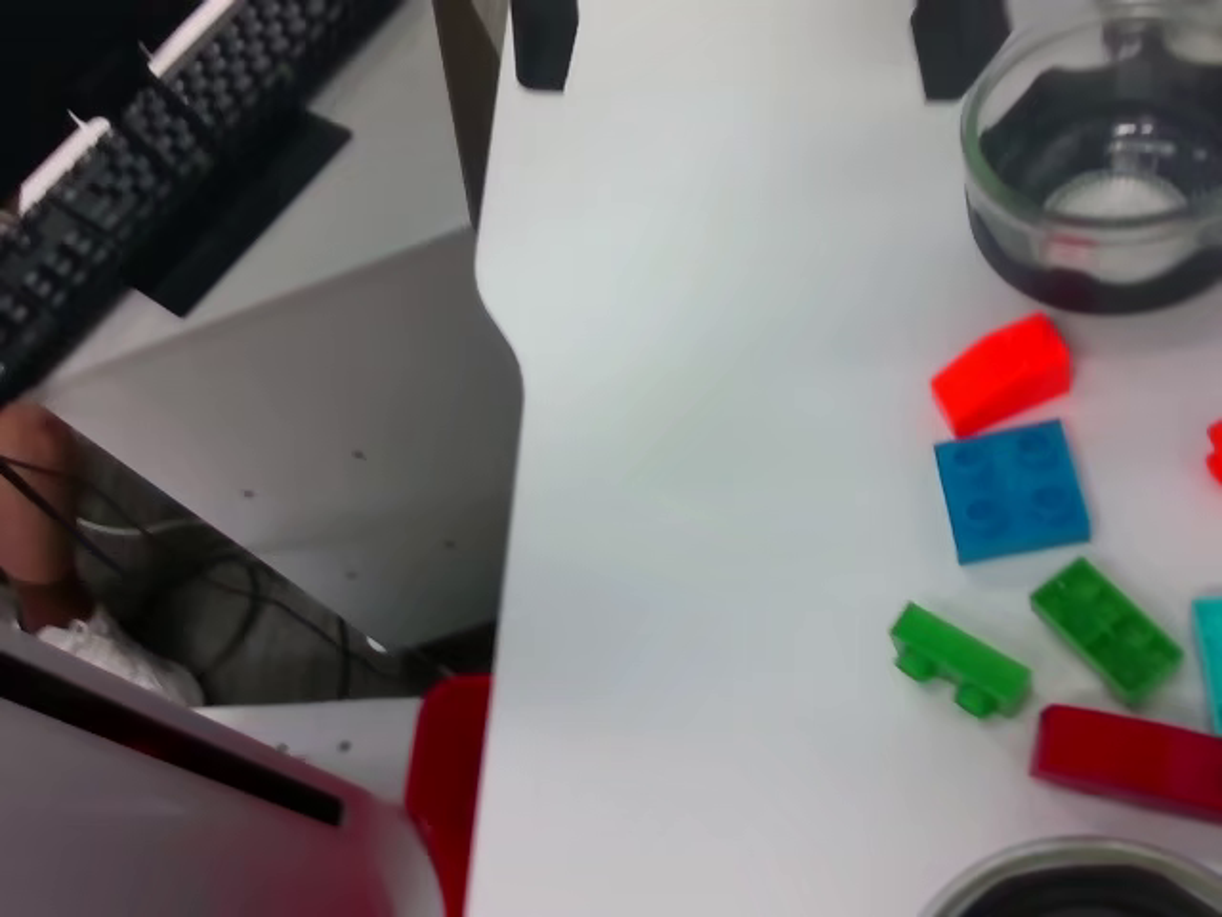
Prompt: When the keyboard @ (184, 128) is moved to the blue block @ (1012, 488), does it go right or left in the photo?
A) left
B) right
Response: B

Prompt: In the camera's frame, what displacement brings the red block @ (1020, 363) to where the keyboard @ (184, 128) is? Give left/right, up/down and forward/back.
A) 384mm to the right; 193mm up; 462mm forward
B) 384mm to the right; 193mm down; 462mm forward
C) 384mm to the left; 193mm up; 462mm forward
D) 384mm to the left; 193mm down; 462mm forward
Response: C

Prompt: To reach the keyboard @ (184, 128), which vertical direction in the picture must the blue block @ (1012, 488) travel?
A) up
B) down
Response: A

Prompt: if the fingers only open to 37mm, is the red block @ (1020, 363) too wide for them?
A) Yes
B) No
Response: B

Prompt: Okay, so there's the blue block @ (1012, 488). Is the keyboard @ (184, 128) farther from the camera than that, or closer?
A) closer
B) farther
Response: B

